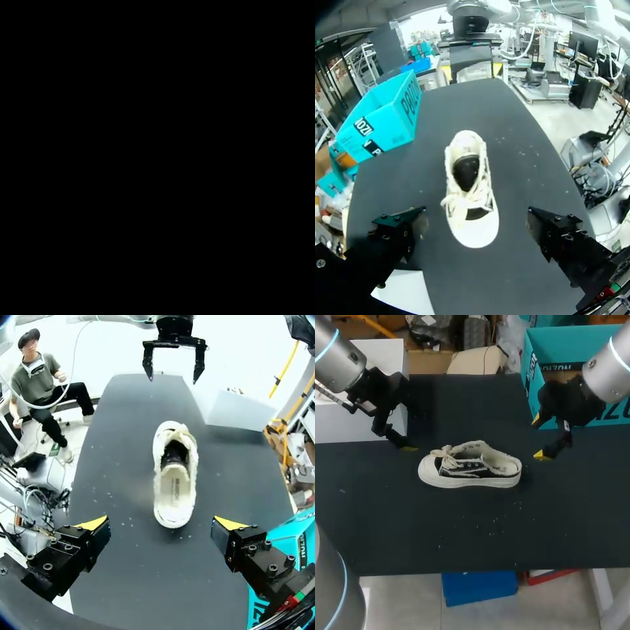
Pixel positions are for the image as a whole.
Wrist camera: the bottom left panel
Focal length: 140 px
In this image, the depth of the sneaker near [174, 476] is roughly 11.6 inches.
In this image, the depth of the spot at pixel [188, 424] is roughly 16.4 inches.
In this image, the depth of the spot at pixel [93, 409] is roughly 49.4 inches.
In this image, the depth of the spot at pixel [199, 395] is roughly 17.3 inches.
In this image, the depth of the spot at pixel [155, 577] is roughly 8.5 inches.
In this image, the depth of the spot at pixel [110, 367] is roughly 44.1 inches.
